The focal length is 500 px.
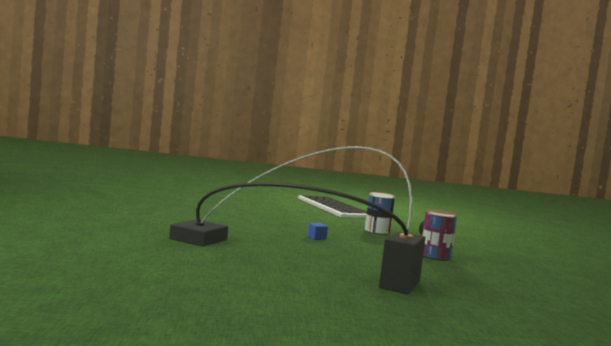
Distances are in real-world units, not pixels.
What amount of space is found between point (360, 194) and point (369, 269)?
4.344ft

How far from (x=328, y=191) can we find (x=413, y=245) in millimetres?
181

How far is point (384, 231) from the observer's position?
1.41 metres

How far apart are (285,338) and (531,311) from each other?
476 mm

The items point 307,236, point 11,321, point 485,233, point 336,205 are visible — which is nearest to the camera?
point 11,321

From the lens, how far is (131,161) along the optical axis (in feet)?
8.88

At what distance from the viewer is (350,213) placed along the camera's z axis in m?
1.65

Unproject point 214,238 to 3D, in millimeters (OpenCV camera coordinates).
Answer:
(-199, 142, 1097)

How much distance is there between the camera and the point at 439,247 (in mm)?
1170

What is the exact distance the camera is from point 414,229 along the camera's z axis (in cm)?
155.7

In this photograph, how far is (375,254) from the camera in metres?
1.17

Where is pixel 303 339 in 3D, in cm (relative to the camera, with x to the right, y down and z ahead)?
(-0.2, 21.5, 65.2)

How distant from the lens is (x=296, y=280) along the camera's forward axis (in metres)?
0.90

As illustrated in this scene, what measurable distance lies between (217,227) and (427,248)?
1.610 ft

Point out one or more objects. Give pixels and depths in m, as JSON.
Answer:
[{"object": "can", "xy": [439, 234], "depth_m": 1.169}, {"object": "keyboard", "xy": [334, 206], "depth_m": 1.741}, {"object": "cube", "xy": [318, 231], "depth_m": 1.252}]

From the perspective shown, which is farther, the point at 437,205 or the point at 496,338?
the point at 437,205

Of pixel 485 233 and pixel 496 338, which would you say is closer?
pixel 496 338

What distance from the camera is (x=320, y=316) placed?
737 millimetres
